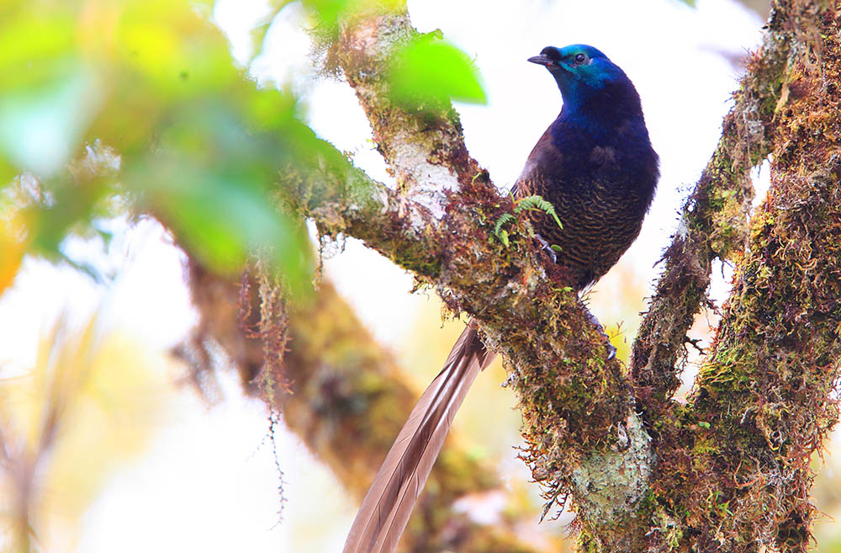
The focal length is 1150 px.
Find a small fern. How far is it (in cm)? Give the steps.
Pixel: (519, 210)
Opposite edges: (494, 228), (552, 204)
Span in pixels = sqrt((552 - 494)^2 + (228 - 204)^2) = 63 px
Actual span: about 5.4 cm
Distance = focal length * actual span / span in pixels = 1150 * 5.4 / 63 = 98.6 cm
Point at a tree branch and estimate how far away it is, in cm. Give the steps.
Pixel: (707, 227)
Opposite edges: (643, 402), (781, 35)
Span in pixels = sqrt((781 - 643)^2 + (402 - 35)^2) = 392 px
Actual span: about 36.9 cm
Distance = focal length * actual span / span in pixels = 1150 * 36.9 / 392 = 108.3 cm
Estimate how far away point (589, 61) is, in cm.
133.6
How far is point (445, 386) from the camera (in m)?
1.21
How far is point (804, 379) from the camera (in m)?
0.98
